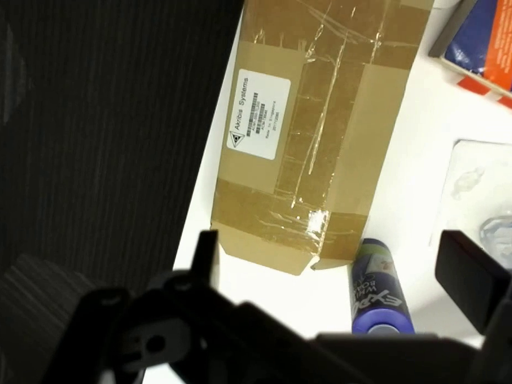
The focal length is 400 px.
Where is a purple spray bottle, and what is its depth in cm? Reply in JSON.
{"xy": [379, 286], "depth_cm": 35.6}
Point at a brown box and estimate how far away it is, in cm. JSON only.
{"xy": [308, 126], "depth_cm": 37.5}
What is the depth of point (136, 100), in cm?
127.6
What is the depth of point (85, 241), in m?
1.491
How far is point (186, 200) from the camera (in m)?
1.365
